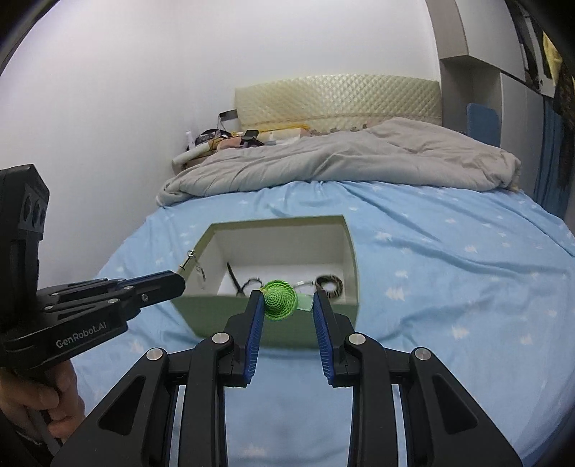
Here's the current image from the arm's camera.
Pixel 365,135 and the green knitted ornament at 279,300 are 125.1 centimeters apart.
The camera sees the green knitted ornament at 279,300 at a depth of 12.1 centimeters.
From pixel 243,54 to pixel 444,181 it is 182.6 centimeters.
As far as I can tell, pixel 334,248 is 39.1 centimeters from the camera.
